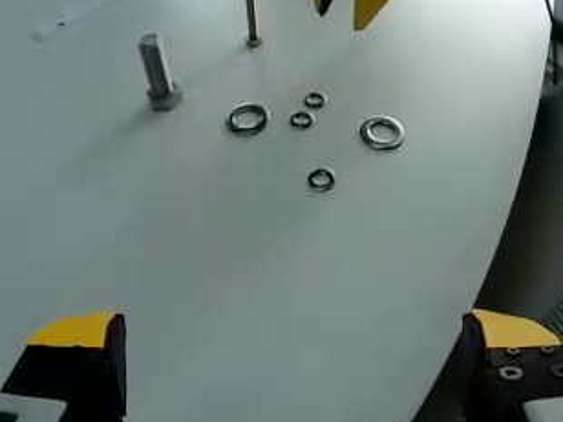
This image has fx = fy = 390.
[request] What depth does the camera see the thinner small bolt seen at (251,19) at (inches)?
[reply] 13.9 in
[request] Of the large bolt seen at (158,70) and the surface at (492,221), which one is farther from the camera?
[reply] The large bolt seen at (158,70)
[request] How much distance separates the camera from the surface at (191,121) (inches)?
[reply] 12.3 in
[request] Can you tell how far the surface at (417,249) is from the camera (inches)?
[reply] 9.4 in
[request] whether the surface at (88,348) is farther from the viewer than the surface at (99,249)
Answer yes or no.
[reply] No
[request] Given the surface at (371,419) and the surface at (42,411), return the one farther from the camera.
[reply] The surface at (371,419)
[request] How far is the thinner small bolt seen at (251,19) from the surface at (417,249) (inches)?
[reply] 10.7 in
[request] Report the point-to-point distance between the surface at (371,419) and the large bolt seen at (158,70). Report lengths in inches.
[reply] 11.6 in
